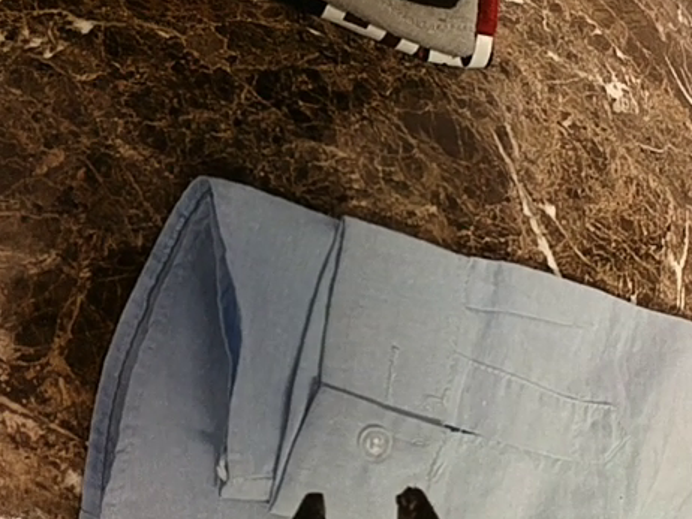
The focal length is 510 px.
[request] How far away from the viewer does the point at (x=614, y=410) sit?
[reply] 22.7 centimetres.
[request] Estimate the camera's range to the point at (x=465, y=220).
[reply] 21.5 centimetres.
[request] Answer this for the image: the point at (x=337, y=114) closer to the camera than the point at (x=686, y=253)? (Y/N)
[reply] Y.
[request] How long would a straight line from the point at (x=313, y=139) to the point at (x=686, y=253) be?
[reply] 25.5 centimetres.
[request] How far apart are the point at (x=465, y=220) and the point at (x=153, y=331) in real space, point to point?
[reply] 13.3 centimetres.
[request] is the point at (x=521, y=48) closer than 40 centimetres to the camera
(Y/N)
[reply] Y.
